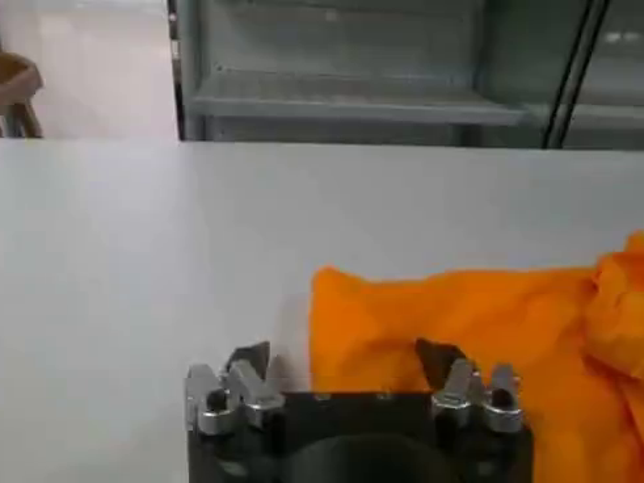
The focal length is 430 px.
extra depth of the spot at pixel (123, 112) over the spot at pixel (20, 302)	136.3 cm
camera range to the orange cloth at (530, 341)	25.4 cm
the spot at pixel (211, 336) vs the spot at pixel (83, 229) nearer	The spot at pixel (211, 336)
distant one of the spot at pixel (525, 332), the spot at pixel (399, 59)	The spot at pixel (399, 59)
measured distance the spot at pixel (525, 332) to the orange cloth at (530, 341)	0.8 cm
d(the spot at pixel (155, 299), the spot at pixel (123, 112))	158.4 cm
